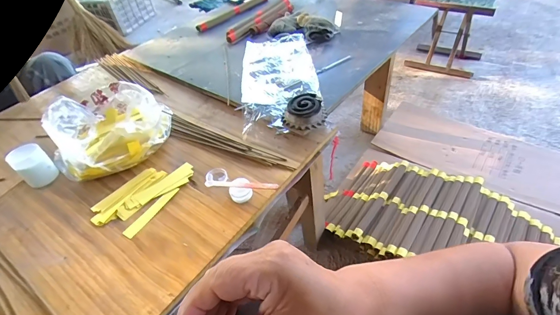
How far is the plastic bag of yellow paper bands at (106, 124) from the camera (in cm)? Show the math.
Opposite edges: (54, 151), (172, 113)
Actual size ~ 25.4 cm
Size in the image = sqrt((172 - 54)**2 + (151 - 113)**2) = 124 px
Focal length ~ 320 px
Distance = focal length * actual size / size in the image = 320 * 25.4 / 124 = 65.5 cm
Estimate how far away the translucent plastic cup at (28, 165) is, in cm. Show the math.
Opposite edges: (16, 147), (50, 183)
Actual size ~ 9.4 cm
Size in the image = sqrt((50 - 16)**2 + (183 - 147)**2) = 50 px
Distance = focal length * actual size / size in the image = 320 * 9.4 / 50 = 60.2 cm
